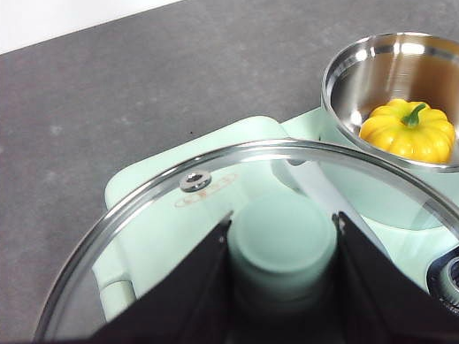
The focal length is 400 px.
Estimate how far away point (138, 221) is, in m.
0.17
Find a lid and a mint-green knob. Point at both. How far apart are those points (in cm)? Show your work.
Lid: pixel (256, 224), depth ~ 10.8 cm
Mint-green knob: pixel (281, 235), depth ~ 10.5 cm
Offset in the image plane ~ 0.7 cm
Depth offset = 10.8 - 10.5 = 0.3 cm
Total distance = sqrt(offset in the image plane**2 + depth offset**2) = sqrt(0.7**2 + 0.3**2) = 0.8 cm
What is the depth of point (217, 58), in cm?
58.0
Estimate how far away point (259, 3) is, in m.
0.68
